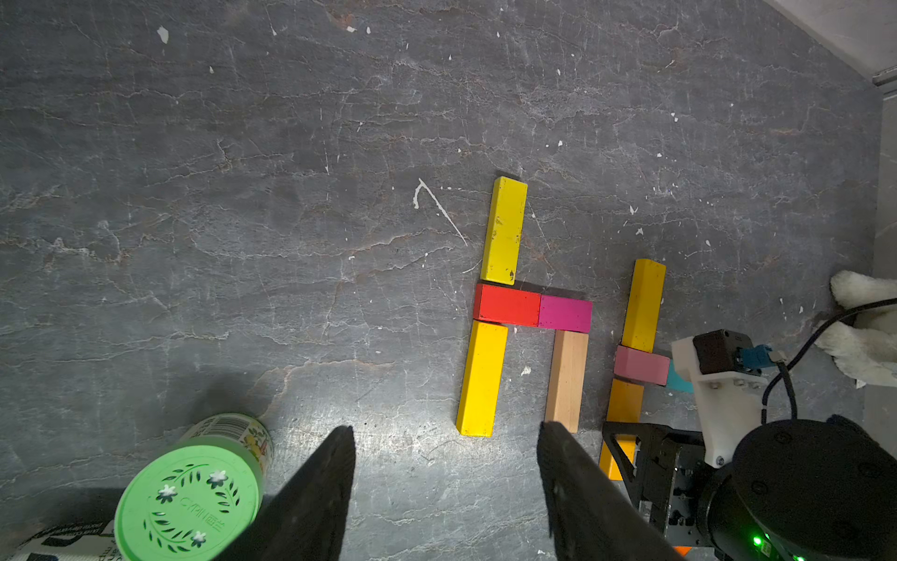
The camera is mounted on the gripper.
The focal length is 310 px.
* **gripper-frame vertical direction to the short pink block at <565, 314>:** down
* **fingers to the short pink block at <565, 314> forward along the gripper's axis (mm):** 185
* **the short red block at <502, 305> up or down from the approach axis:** down
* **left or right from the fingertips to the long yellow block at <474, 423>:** right
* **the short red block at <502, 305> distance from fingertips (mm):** 189
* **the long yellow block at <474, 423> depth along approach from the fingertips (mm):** 121
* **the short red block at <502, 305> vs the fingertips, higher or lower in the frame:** higher
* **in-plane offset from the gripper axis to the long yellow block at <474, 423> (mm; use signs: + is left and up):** (-23, -142)
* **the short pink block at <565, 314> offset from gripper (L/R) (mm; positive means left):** -112
